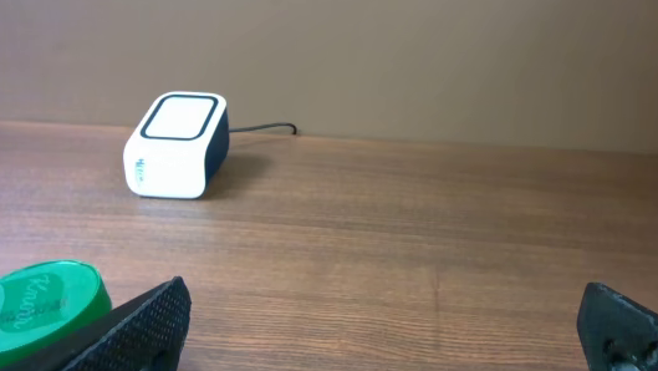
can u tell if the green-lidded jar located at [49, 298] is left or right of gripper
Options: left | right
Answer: left
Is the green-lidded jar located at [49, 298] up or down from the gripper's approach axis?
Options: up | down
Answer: down
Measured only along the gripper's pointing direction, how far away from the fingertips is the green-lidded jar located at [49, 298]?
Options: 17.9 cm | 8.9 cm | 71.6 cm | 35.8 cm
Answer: 8.9 cm
